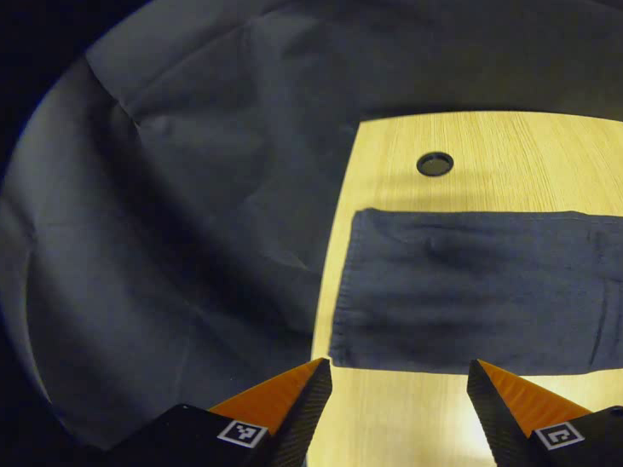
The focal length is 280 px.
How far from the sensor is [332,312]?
11.63 inches

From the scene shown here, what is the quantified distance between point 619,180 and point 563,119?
0.537ft

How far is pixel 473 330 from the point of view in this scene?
20.8 cm

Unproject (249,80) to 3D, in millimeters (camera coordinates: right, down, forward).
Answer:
(-125, -278, 375)

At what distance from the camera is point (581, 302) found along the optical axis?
6.25 inches

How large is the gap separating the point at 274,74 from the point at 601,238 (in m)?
0.52

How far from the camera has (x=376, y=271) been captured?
29.2cm

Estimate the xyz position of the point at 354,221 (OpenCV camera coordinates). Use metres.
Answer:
(0.054, -0.018, 0.346)

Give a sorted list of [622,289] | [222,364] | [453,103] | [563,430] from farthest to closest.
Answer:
[222,364]
[453,103]
[622,289]
[563,430]

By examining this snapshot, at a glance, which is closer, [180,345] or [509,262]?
[509,262]

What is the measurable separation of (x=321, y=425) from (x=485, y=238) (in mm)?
306

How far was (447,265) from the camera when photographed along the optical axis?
0.26 m

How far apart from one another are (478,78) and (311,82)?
257mm

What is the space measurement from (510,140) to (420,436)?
1.511ft

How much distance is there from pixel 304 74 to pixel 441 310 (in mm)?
421

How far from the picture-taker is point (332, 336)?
27.6 centimetres

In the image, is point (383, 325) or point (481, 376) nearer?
point (481, 376)

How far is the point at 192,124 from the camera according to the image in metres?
0.43

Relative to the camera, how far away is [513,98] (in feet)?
0.98

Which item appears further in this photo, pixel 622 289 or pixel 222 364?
pixel 222 364

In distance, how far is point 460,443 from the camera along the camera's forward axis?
0.511 feet

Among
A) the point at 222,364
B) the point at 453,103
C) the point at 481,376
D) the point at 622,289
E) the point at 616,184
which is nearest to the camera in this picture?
the point at 481,376

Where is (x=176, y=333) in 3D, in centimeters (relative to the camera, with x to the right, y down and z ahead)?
(-30.1, 21.6, 48.9)
